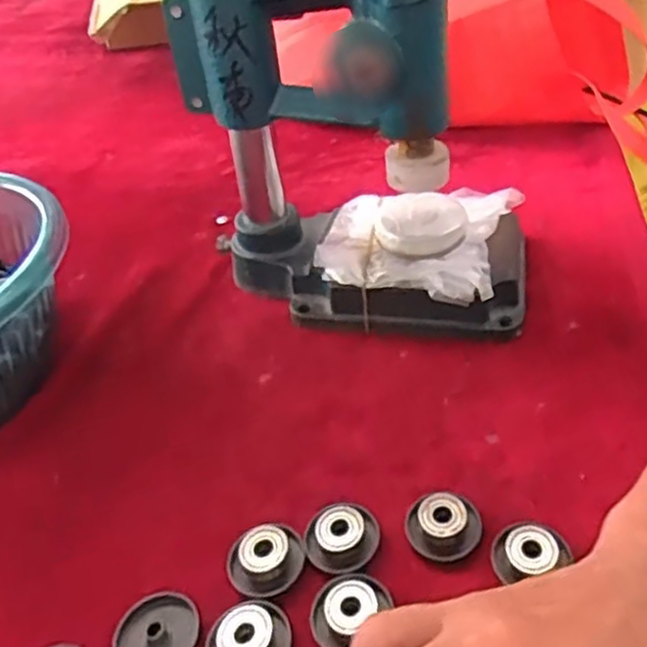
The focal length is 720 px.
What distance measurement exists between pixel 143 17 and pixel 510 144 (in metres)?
0.494

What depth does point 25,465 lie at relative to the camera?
0.405 m

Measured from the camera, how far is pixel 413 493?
36.2cm

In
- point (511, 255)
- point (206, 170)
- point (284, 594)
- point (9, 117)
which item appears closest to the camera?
point (284, 594)

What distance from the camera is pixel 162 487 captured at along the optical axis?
386mm

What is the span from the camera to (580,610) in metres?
0.238

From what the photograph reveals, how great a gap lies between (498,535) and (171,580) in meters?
0.145

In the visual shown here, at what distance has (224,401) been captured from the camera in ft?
1.399

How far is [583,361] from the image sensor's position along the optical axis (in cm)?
41.6

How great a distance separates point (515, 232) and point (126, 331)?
0.868ft

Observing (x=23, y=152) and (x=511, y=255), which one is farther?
(x=23, y=152)

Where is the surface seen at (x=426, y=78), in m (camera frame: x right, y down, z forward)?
(0.057, -0.136, 0.376)

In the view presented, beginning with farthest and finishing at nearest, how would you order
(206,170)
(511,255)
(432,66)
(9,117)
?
(9,117), (206,170), (511,255), (432,66)

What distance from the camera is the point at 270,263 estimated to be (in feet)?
1.577

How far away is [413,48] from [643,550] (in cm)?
25.1

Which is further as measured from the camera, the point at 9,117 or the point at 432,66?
the point at 9,117

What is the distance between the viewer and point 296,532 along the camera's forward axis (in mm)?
353

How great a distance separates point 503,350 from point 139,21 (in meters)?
0.658

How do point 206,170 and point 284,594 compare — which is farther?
point 206,170

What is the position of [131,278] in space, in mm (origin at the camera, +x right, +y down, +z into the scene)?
(-137, -37, 528)

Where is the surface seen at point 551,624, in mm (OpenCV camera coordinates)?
(69, 87, 232)

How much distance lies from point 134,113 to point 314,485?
527 mm

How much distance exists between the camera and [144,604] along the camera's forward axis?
1.105 ft
